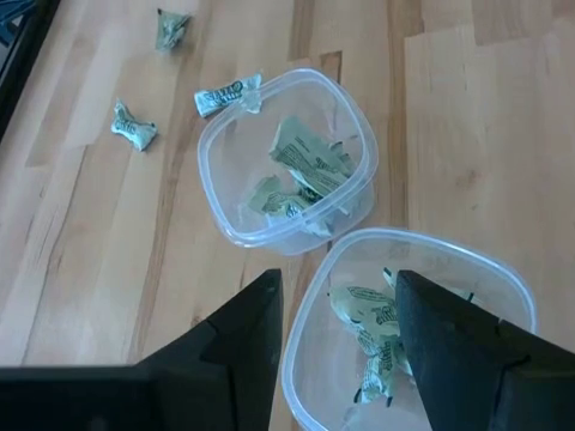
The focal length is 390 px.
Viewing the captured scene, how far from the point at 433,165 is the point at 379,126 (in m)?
0.044

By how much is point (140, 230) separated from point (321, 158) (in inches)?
5.95

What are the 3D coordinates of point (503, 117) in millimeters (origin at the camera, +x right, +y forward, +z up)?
(122, 212, 55)

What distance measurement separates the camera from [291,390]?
5.89 inches

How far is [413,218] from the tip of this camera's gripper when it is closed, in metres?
0.117

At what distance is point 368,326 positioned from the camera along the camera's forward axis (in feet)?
0.515

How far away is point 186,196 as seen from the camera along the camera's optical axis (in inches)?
11.06

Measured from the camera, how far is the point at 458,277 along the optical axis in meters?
0.190

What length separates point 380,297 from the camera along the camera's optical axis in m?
0.168

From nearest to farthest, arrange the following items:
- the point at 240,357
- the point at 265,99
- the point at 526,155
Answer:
the point at 240,357 < the point at 526,155 < the point at 265,99

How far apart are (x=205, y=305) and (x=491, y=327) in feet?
0.642

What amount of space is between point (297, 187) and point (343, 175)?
0.026 m

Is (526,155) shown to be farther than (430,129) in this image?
No

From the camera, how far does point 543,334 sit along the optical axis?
0.167 m

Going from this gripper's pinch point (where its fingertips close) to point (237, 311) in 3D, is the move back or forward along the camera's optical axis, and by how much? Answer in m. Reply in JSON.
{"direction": "back", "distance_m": 0.030}

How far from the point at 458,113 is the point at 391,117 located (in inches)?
1.55

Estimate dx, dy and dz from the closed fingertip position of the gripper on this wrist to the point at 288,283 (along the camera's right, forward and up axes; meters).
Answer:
(-0.015, 0.116, -0.019)

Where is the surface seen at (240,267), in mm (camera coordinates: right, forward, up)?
(-29, 241, -32)

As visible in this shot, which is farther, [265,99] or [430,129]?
[265,99]

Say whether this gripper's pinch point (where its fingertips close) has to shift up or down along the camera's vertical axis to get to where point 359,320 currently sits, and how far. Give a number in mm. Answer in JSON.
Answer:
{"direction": "down", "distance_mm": 22}

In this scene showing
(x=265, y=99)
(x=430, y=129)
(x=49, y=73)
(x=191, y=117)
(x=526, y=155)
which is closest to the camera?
(x=526, y=155)

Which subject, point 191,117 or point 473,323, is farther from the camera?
point 191,117

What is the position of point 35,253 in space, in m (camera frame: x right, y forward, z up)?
(-0.204, 0.321, -0.031)

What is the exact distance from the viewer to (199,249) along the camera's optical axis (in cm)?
25.9

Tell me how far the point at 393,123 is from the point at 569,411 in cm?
21.3

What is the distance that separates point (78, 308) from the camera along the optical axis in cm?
28.0

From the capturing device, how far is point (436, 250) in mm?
199
